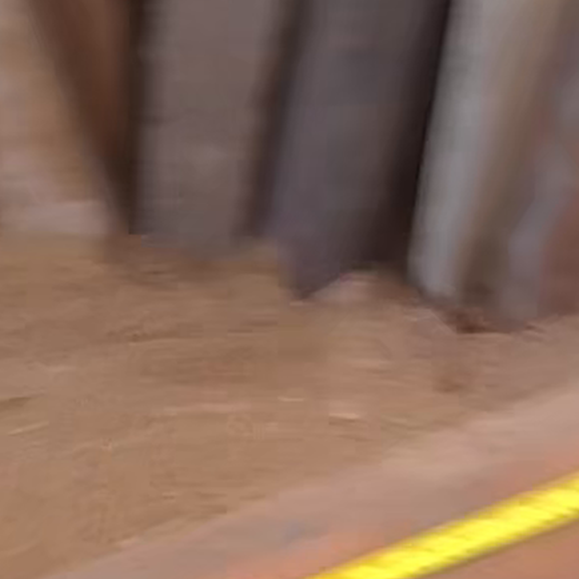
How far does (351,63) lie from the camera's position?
1.010 m

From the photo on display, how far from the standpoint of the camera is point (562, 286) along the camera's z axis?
1248 millimetres

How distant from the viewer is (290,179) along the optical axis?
1.110 metres

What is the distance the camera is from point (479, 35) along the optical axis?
103.1 centimetres

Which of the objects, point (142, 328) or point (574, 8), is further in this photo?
point (142, 328)

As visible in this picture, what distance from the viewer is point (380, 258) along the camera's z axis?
1240 mm

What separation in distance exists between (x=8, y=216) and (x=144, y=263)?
0.173 meters

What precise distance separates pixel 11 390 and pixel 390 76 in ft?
1.841

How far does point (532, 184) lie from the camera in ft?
3.834

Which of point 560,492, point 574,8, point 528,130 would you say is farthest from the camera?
point 528,130

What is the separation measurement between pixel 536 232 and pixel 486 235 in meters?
0.060

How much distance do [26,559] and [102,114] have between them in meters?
0.490

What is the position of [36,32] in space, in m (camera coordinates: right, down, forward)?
(-0.263, -0.267, 0.989)

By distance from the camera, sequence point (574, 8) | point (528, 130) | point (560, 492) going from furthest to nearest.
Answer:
point (528, 130) → point (574, 8) → point (560, 492)

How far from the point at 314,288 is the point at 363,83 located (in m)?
0.290

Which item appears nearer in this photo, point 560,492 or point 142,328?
point 560,492

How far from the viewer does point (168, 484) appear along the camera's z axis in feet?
3.526

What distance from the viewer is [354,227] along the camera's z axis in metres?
1.199

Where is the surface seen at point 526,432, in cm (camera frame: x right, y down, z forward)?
(18.0, 10.9, 75.9)

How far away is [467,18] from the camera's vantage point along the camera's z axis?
1019 mm

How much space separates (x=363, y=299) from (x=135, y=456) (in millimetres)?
353

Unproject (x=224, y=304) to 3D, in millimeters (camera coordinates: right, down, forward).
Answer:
(-81, 19, 1200)

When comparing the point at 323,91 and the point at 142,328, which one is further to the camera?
the point at 142,328
